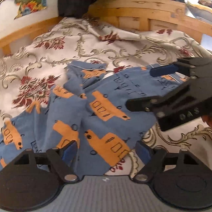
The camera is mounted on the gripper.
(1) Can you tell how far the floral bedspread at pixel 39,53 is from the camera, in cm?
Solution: 40.2 centimetres
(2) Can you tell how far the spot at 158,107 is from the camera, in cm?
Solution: 11.7 centimetres
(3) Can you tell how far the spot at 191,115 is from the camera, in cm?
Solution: 9.1 centimetres
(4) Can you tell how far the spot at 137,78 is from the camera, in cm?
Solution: 29.0 centimetres
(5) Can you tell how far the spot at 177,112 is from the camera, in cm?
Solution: 9.4 centimetres
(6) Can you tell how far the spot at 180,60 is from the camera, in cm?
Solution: 18.1 centimetres
